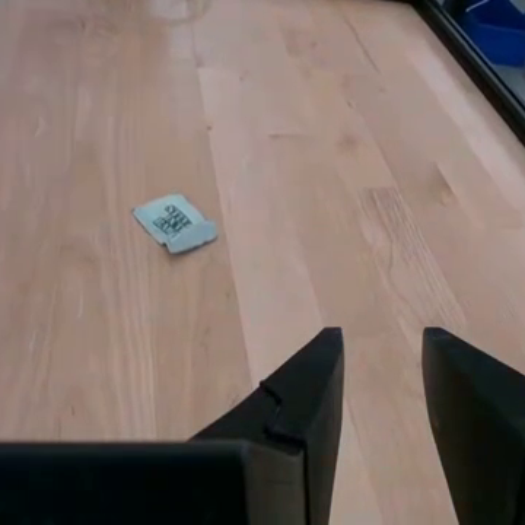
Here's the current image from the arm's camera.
Operator: To get my fingers lined up with the pale green packet at (175, 223), which way and how far do I move sideways?
A: 4.3 inches right
B: 4.3 inches left
Robot: B
Operator: how far forward along the tool axis is the pale green packet at (175, 223) relative to the finger tips
A: 14.7 inches
B: 1.9 inches
C: 3.7 inches
D: 7.4 inches
Robot: D
